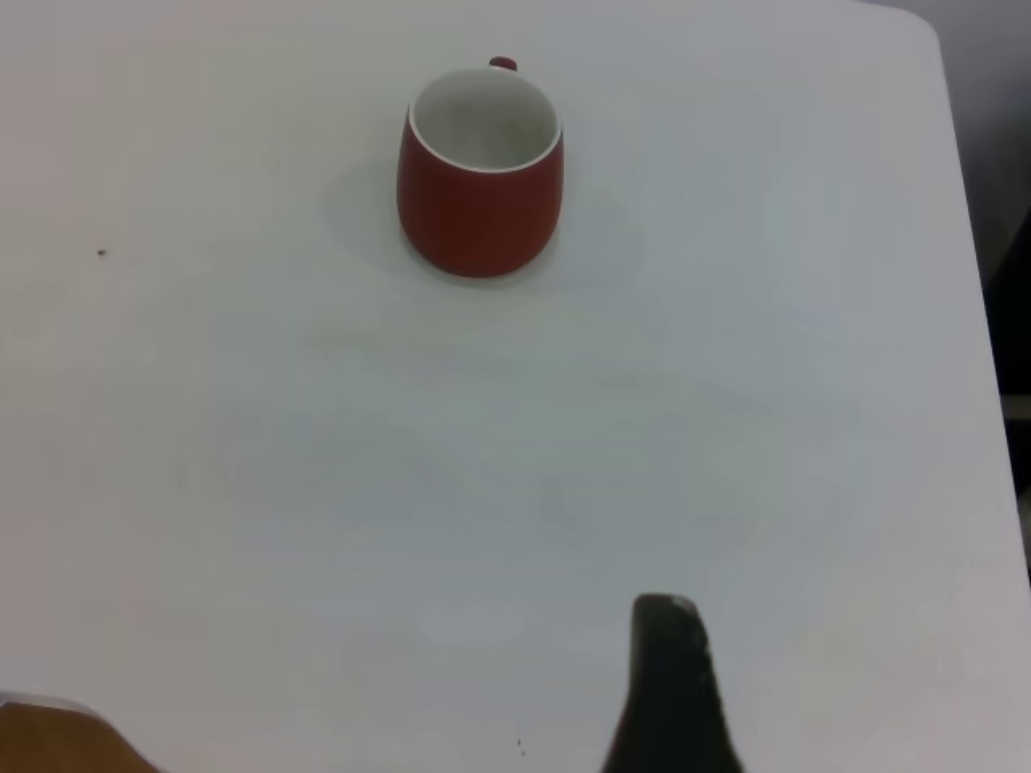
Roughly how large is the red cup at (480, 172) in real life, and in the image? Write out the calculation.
Physical size ~ 11.6 cm
Endpoints: (480, 68), (480, 277)
Size in pixels = 277 - 68 = 209 px
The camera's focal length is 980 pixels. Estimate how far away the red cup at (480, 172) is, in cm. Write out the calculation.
Depth = focal length * physical size / size in pixels = 980 * 11.6 / 209 = 54.4 cm
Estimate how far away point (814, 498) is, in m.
0.52
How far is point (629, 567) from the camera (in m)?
0.49
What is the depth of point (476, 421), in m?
0.52
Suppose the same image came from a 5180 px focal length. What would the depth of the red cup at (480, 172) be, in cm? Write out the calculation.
Depth = focal length * physical size / size in pixels = 5180 * 11.6 / 209 = 287.5 cm
